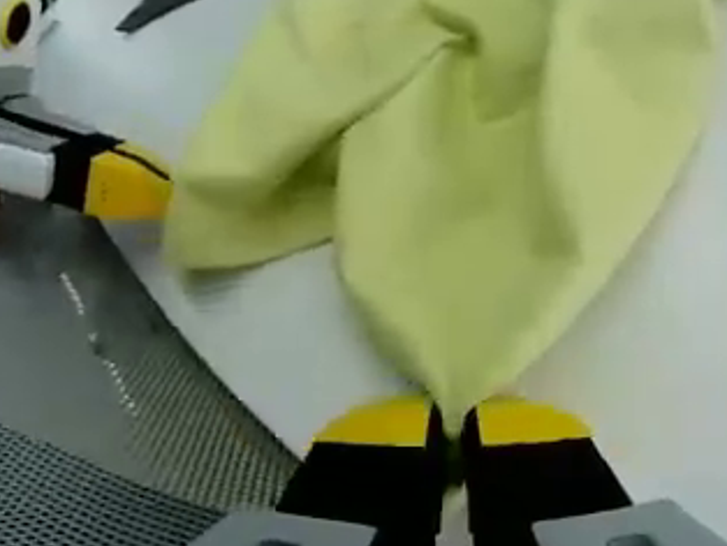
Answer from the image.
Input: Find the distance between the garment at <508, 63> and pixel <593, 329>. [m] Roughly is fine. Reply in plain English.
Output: A string stretched from the garment at <508, 63> to pixel <593, 329> would measure 0.10 metres.
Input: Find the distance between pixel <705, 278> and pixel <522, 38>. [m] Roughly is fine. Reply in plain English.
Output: A string stretched from pixel <705, 278> to pixel <522, 38> would measure 0.12 metres.
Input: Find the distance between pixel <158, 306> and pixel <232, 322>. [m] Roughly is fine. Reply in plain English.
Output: A string stretched from pixel <158, 306> to pixel <232, 322> would measure 0.06 metres.
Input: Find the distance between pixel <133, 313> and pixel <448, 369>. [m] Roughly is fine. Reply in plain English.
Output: A string stretched from pixel <133, 313> to pixel <448, 369> would measure 0.19 metres.
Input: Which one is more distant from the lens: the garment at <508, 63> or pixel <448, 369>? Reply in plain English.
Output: Given the garment at <508, 63> and pixel <448, 369>, the farther one from the lens is the garment at <508, 63>.
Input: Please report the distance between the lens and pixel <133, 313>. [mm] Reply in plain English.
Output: From the lens, pixel <133, 313> is about 242 millimetres away.
